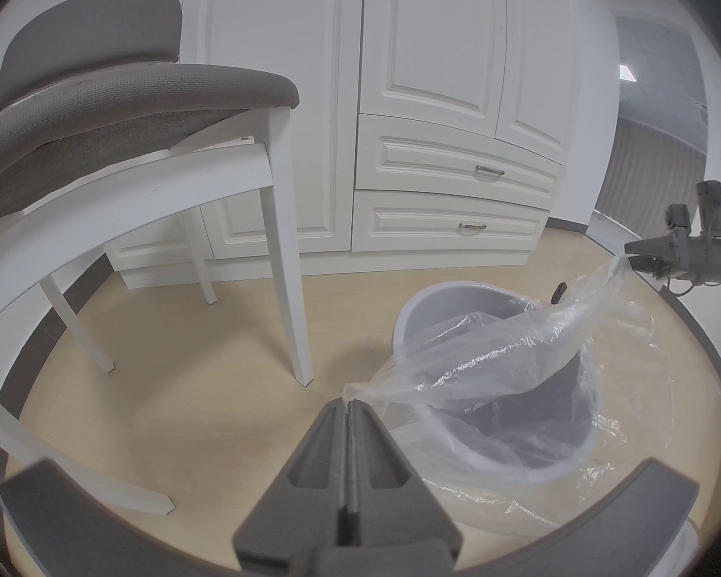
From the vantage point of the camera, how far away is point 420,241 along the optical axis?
0.670 m

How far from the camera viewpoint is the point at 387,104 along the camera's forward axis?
0.418 meters

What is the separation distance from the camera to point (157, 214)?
104 millimetres

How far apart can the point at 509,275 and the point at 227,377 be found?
3.170 feet

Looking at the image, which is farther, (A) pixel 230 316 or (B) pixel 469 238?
(B) pixel 469 238

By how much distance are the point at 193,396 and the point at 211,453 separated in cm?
12.3

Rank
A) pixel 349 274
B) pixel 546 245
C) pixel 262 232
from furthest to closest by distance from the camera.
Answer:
pixel 546 245, pixel 349 274, pixel 262 232

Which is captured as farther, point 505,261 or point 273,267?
point 505,261

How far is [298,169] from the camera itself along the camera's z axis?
47.4cm

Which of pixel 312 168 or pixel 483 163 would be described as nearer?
pixel 312 168

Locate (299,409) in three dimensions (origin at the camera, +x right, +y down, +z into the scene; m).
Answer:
(-0.104, 0.211, 0.345)

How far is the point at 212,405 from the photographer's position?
32.0cm

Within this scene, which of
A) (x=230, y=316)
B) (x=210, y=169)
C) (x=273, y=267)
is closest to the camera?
(x=210, y=169)

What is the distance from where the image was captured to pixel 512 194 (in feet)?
2.021

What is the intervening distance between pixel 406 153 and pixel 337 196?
205mm

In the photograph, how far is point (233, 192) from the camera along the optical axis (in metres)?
0.148

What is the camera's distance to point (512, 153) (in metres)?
0.530

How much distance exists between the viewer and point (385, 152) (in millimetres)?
486

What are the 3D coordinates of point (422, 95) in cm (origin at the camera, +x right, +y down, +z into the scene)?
(15.5, -45.9, 41.5)

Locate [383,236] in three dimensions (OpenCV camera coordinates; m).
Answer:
(0.069, -0.152, 0.633)

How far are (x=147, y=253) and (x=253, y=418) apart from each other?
1.889 feet

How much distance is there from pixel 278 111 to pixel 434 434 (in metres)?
0.264

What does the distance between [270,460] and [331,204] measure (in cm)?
55.9
